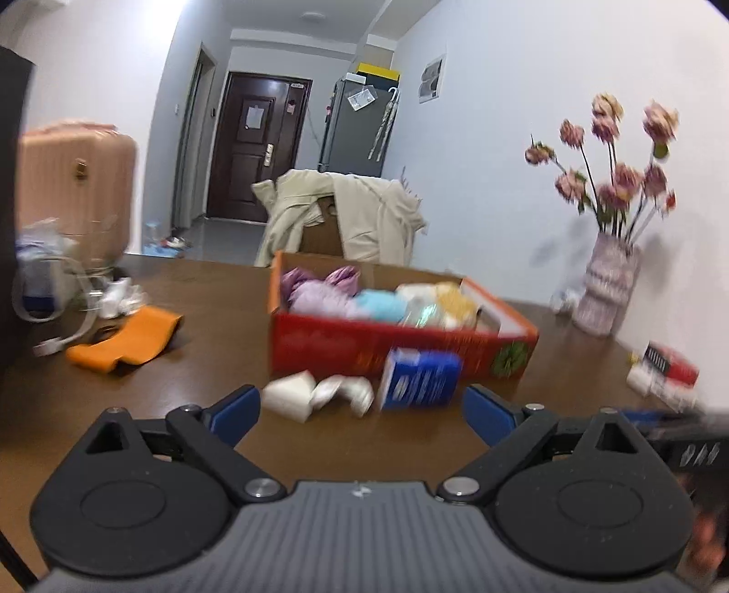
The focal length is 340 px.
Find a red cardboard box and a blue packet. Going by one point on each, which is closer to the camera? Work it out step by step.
Red cardboard box: at (387, 347), depth ≈ 34.8 cm
Blue packet: at (419, 379), depth ≈ 31.4 cm
Comparison: 31.4 < 34.8
Answer: blue packet
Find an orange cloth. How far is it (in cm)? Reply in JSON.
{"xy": [123, 338], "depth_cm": 30.7}
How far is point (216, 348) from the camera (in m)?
0.355
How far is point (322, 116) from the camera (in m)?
4.085
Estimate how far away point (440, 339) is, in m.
0.358
